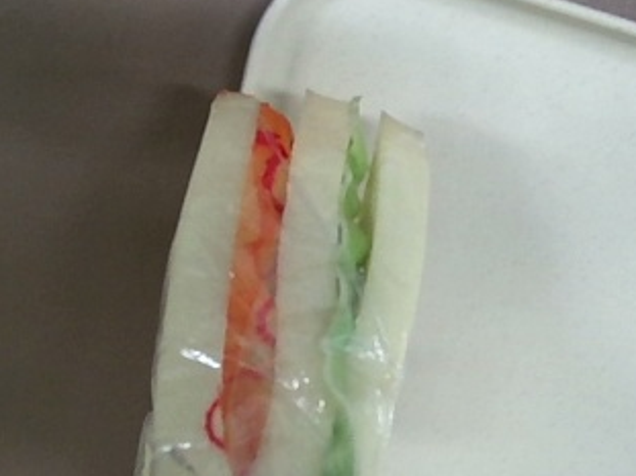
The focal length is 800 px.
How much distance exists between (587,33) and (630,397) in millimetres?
116

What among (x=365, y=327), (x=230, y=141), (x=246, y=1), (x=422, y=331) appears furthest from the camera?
(x=422, y=331)

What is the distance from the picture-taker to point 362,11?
8.75 inches

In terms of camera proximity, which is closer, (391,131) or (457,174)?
(391,131)

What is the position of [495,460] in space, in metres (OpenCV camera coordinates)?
(0.059, 0.073, 0.255)

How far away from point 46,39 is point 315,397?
149mm

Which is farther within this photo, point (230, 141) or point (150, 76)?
point (150, 76)

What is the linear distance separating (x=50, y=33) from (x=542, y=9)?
0.451ft

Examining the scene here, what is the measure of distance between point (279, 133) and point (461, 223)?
9.8 cm

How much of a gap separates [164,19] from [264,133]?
89mm

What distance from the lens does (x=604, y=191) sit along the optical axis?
0.764ft

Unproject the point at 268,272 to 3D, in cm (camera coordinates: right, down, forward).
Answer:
(-0.8, 0.6, 13.4)

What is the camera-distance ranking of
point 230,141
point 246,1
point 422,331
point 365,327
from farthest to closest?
point 422,331 → point 246,1 → point 230,141 → point 365,327

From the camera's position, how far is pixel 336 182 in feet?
0.462

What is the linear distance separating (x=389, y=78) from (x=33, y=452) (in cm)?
16.2

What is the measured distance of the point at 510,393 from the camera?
0.249m

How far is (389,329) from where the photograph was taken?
13.1 centimetres

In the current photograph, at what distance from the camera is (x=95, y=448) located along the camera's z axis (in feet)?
0.846

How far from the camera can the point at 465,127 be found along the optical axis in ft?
0.752

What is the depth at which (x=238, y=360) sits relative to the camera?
0.128 meters

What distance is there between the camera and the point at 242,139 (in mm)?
150

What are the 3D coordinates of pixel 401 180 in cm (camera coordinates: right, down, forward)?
(1.6, -1.0, 14.5)

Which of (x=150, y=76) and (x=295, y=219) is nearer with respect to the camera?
(x=295, y=219)
